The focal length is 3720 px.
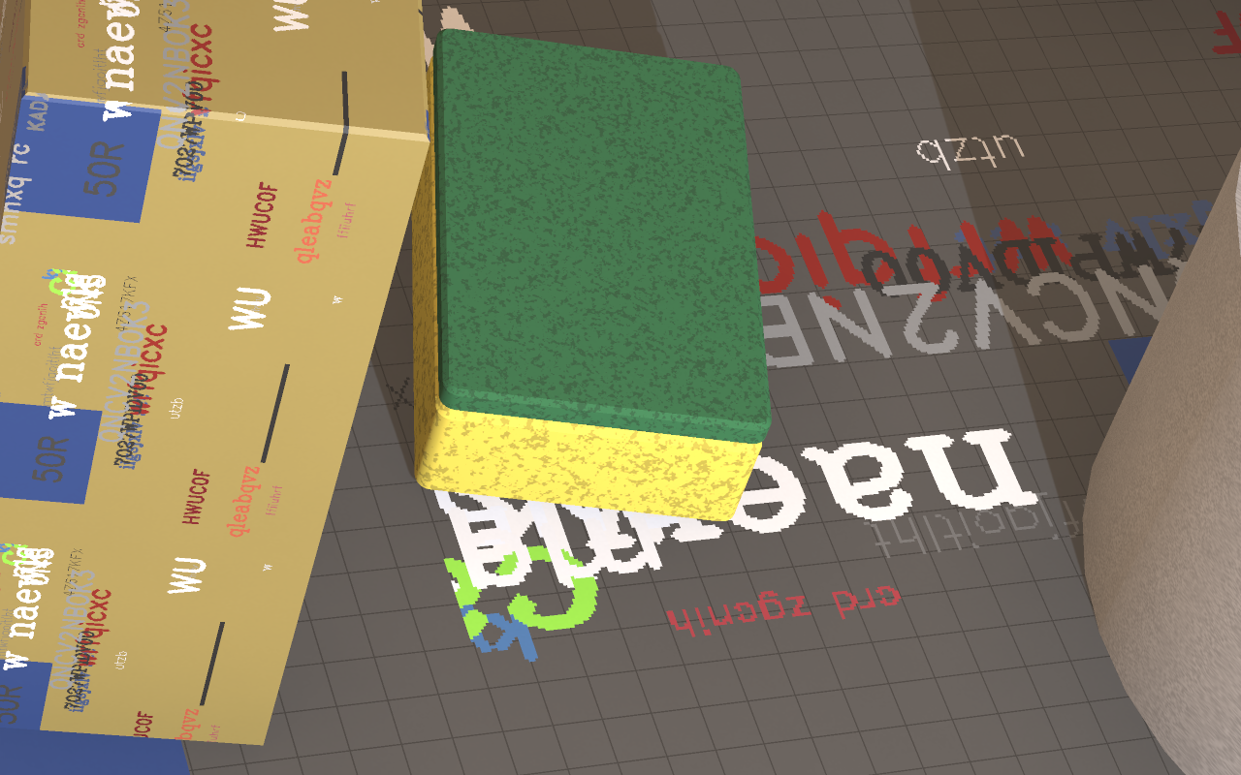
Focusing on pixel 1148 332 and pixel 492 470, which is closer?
pixel 492 470

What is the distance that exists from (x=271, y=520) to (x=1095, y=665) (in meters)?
0.19

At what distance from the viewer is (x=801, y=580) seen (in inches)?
28.37

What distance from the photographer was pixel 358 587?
0.69 m

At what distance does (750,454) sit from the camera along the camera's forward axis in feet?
2.32

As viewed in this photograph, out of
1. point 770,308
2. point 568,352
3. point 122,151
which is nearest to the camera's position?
point 122,151

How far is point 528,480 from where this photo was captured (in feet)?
2.33

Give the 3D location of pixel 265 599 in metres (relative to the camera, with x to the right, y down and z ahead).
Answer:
(-0.060, 0.036, 0.633)

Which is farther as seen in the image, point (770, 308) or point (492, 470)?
point (770, 308)

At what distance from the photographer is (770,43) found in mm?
818

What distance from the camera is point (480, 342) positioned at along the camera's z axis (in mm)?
699

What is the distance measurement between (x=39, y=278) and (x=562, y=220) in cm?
17.7

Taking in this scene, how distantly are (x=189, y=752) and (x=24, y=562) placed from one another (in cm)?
6.0

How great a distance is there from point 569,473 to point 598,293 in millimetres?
35

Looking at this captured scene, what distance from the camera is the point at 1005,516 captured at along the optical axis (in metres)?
0.74

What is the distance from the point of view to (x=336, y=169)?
1.814 ft

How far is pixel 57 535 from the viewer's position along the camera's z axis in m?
0.61

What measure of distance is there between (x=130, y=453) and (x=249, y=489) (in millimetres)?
21

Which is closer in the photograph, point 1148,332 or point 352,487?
point 352,487

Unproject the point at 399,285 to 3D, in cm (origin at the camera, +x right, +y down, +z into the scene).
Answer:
(-4.4, -2.1, 74.6)

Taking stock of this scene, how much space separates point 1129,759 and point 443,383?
150mm

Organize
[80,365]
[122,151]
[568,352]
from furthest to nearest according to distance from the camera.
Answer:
1. [568,352]
2. [80,365]
3. [122,151]

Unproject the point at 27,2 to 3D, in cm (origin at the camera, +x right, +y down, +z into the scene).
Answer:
(-8.7, -5.7, 54.9)
